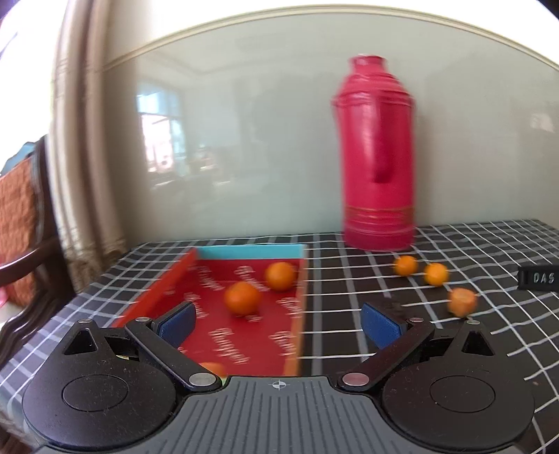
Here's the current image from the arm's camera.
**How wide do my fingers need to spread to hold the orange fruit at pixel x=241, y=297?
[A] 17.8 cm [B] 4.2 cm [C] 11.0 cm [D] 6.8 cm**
B

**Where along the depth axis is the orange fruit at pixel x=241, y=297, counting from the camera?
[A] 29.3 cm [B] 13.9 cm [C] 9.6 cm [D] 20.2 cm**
A

